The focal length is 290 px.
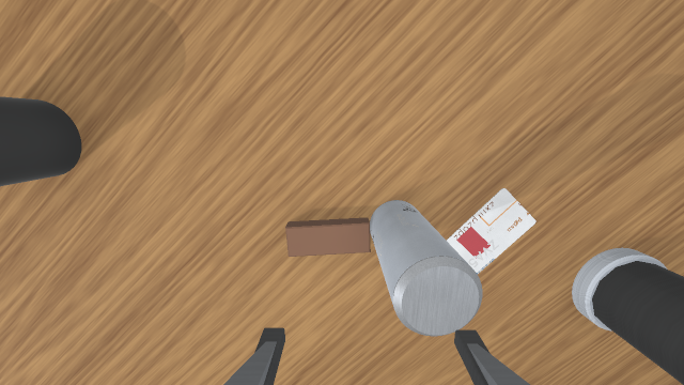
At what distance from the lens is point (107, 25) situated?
250 mm

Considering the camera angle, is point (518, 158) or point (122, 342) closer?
point (518, 158)

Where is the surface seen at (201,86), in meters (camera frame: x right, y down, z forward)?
(-0.128, -0.097, 0.263)

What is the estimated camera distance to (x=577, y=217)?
299 millimetres

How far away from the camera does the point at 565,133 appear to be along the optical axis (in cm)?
27.9

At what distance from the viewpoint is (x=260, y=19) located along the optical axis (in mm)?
251

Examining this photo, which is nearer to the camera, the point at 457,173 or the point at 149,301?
the point at 457,173

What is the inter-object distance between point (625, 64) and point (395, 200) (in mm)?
244

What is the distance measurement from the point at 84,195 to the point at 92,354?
188mm

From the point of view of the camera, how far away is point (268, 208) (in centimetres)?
29.0

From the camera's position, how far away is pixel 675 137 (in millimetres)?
282

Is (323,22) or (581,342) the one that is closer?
(323,22)

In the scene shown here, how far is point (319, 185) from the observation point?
11.27 inches

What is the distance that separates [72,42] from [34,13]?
3.5cm

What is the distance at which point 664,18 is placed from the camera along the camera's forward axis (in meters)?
0.257

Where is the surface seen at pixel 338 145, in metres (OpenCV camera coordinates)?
(-0.004, -0.045, 0.278)

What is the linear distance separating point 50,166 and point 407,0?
342 millimetres
